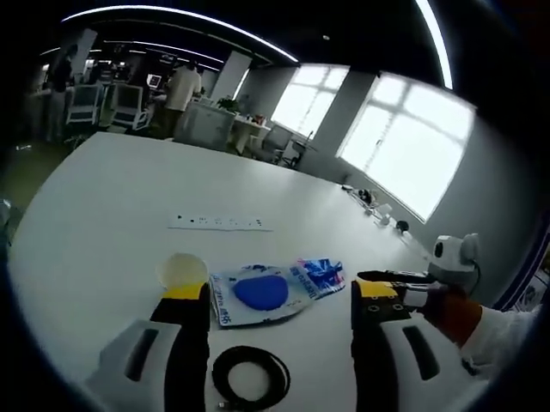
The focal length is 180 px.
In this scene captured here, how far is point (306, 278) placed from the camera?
1.179 ft

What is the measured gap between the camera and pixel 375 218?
124.0 centimetres

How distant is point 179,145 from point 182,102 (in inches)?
70.04

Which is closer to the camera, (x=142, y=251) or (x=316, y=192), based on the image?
(x=142, y=251)

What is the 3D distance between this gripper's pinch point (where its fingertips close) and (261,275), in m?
0.246

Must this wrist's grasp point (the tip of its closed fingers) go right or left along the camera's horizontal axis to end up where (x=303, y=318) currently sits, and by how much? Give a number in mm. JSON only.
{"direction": "right", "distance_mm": 49}

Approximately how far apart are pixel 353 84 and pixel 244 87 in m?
4.583

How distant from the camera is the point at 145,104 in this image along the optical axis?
156.0 cm

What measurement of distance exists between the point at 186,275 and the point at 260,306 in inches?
5.59

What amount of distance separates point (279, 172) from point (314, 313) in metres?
0.857

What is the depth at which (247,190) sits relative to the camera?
673mm

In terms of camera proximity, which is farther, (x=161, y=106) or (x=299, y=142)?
(x=299, y=142)

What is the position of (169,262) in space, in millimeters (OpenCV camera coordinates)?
(-152, 80, 206)

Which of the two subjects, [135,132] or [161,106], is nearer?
[135,132]

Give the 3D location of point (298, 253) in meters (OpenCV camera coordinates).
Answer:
(0.050, 0.137, 0.486)

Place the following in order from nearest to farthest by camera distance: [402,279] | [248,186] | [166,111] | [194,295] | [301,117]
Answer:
[194,295]
[402,279]
[248,186]
[166,111]
[301,117]

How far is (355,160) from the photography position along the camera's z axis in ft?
8.301

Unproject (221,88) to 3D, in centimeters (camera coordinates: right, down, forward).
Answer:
(-179.3, -349.3, 447.3)

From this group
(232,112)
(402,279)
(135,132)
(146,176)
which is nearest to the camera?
(402,279)

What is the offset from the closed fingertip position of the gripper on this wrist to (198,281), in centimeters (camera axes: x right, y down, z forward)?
(-10.5, 5.1, 8.0)

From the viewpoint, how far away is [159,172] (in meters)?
0.493

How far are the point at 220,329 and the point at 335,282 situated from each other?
0.312 meters

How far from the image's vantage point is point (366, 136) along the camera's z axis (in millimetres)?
2387

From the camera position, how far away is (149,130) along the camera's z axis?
186.8 cm

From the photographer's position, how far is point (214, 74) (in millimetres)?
4400

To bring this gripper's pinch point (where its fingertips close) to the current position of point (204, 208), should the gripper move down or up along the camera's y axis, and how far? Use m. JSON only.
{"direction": "up", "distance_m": 0.039}

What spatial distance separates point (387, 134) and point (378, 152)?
1.009 ft
